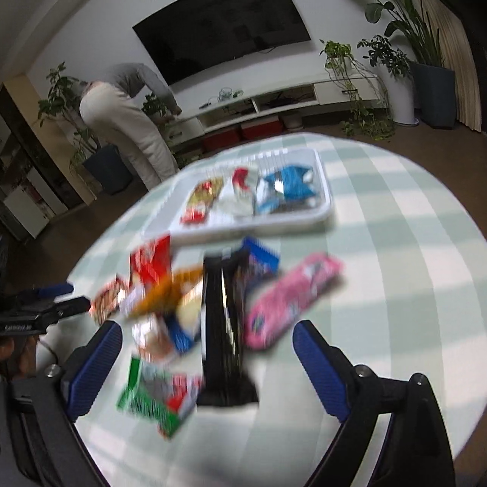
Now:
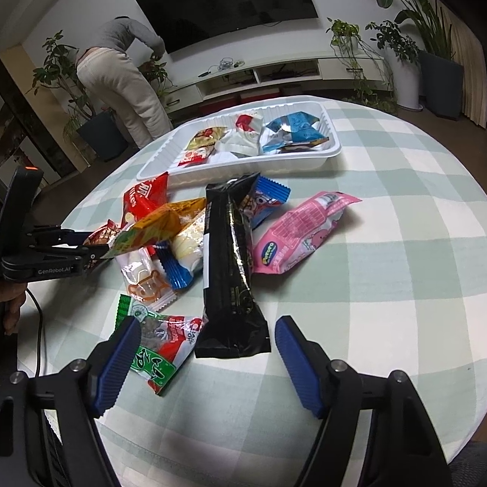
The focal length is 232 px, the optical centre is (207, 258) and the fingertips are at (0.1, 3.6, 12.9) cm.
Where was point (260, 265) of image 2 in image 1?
[251, 333]
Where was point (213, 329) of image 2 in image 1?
[211, 385]
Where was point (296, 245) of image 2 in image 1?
[283, 314]
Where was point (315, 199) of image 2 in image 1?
[303, 268]
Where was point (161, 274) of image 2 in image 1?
[167, 338]
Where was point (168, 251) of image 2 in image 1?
[171, 317]
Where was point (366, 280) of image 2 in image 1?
[346, 339]
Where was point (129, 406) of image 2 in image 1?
[142, 447]
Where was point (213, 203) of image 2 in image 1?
[208, 277]
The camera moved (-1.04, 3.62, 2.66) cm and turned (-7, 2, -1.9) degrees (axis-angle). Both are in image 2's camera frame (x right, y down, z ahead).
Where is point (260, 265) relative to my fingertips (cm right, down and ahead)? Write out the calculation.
In image 1: (251, 333)
Lens distortion: too large to triangulate
Depth ~ 16.0 cm
Right of the camera = (x - centre x) * depth / focal length = (260 - 207) * 16.0 / 232 = 3.7 cm
Down from the camera = (y - centre y) * depth / focal length = (265 - 258) * 16.0 / 232 = 0.5 cm
Offset = (right, down, depth) - fingertips = (3.7, 0.5, 16.0) - (0.1, 3.6, 12.9) = (3.6, -3.1, 3.1) cm
Between the fingers? no
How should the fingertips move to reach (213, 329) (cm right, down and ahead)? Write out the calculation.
In image 1: (211, 385)
Lens distortion: too large to triangulate
Depth ~ 14.5 cm
Right of the camera ~ 0.4 cm
Down from the camera ~ 4.6 cm
Offset = (right, down, depth) - fingertips = (0.4, 4.6, 14.5) - (0.1, 3.6, 12.9) = (0.3, 1.0, 1.6) cm
Between the fingers? maybe
